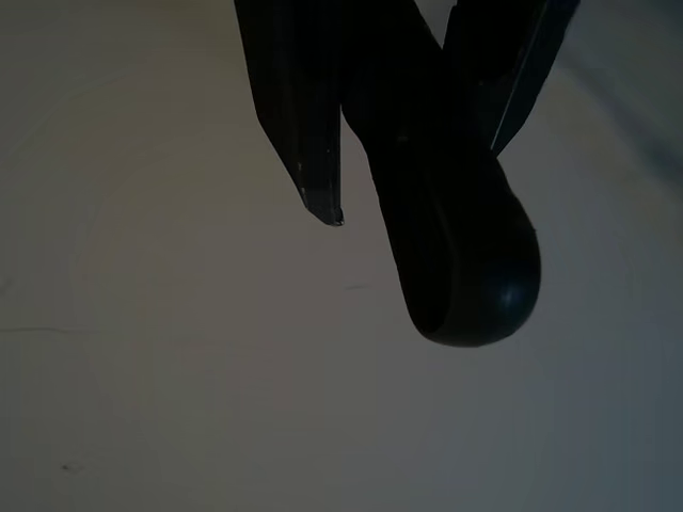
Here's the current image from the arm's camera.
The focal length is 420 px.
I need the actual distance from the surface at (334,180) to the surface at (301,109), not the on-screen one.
About 19 mm
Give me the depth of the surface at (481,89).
About 71 mm
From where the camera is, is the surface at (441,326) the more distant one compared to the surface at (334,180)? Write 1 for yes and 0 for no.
0
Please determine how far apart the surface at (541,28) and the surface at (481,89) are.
About 12 mm
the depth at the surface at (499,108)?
About 72 mm
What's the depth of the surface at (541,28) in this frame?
About 61 mm
